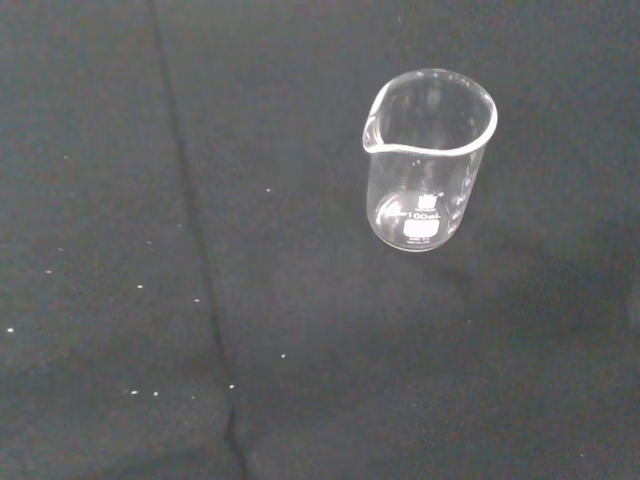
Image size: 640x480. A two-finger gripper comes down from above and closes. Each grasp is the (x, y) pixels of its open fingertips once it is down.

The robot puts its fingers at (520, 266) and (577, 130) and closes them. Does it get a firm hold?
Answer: No

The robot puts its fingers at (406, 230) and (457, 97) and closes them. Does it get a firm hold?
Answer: Yes

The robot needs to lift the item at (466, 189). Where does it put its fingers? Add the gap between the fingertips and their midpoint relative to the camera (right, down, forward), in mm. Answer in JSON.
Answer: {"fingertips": [[344, 140], [505, 171]], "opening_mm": 76, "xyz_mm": [47, -40, 286]}

